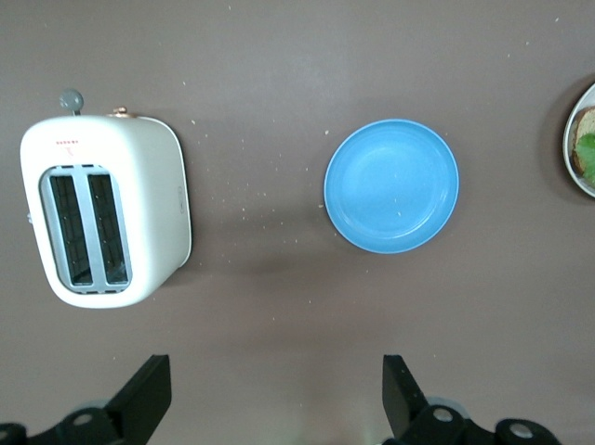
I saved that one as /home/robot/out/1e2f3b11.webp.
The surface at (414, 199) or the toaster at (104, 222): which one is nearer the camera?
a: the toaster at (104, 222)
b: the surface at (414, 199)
a
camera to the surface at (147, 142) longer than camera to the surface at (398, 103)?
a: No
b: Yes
a
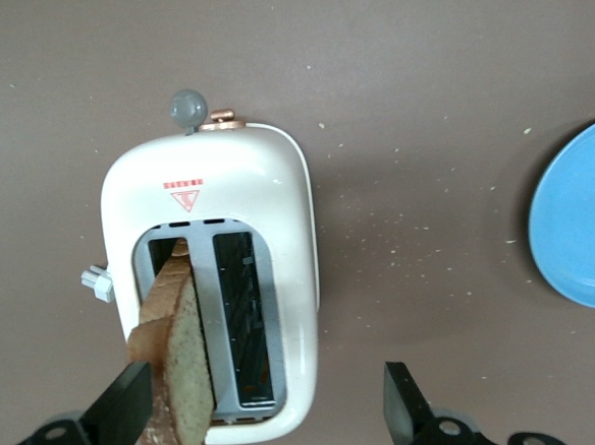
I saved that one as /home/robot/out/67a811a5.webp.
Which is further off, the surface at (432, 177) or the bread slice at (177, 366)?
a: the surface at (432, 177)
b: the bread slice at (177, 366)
a
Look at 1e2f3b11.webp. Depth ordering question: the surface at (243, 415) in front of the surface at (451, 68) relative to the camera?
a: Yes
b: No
b
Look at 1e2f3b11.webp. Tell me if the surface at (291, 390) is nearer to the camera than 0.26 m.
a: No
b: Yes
a
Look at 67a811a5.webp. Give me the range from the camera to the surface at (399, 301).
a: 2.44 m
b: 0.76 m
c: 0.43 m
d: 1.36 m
c
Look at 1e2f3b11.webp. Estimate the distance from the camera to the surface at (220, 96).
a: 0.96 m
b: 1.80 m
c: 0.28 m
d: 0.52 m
d
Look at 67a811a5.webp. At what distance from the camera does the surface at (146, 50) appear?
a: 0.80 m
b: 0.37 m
b
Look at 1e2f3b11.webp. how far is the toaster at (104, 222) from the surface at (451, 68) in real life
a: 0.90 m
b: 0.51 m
b
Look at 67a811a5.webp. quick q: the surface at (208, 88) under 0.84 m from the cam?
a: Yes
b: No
a
